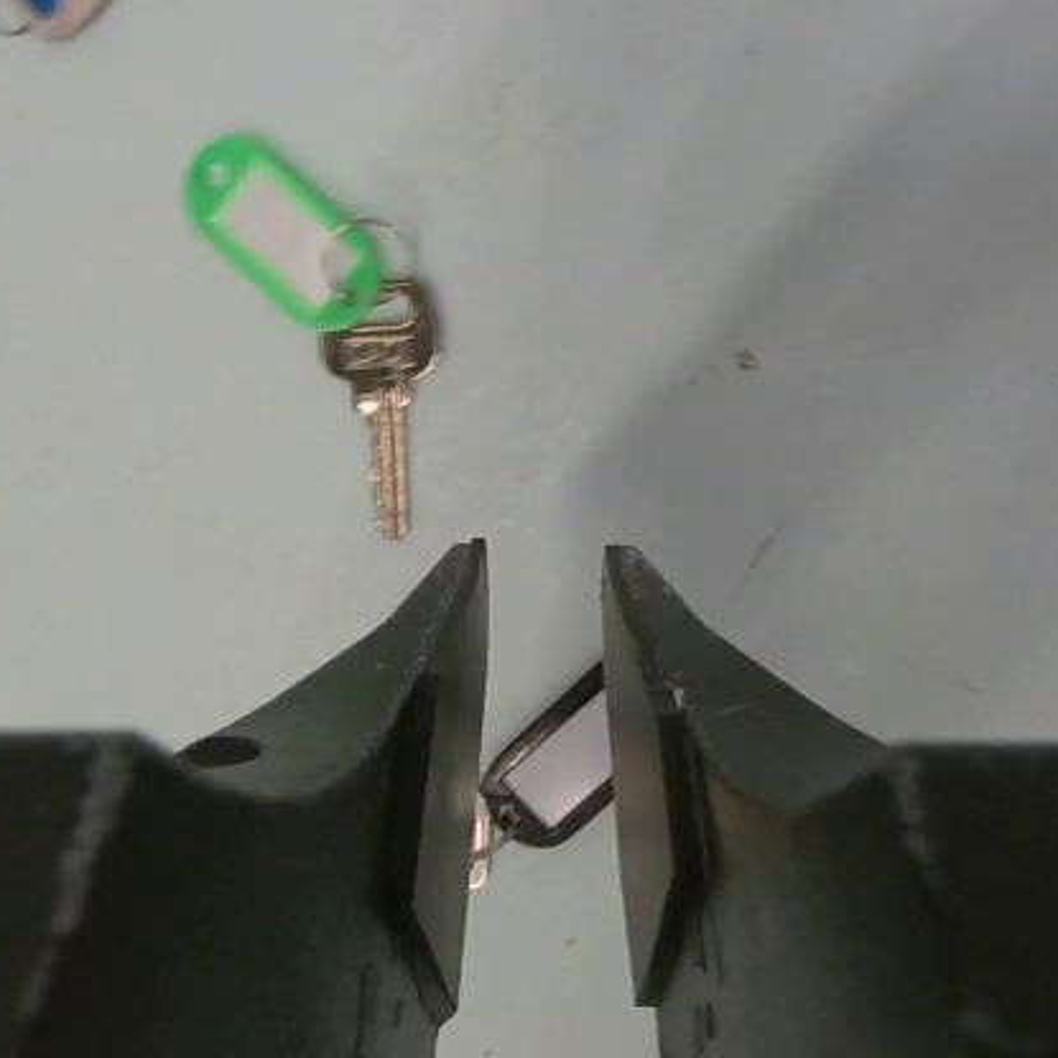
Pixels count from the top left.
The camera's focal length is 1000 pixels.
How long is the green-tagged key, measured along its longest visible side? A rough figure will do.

5 centimeters.

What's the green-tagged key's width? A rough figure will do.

2 centimeters.

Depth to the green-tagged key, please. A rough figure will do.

20 centimeters.

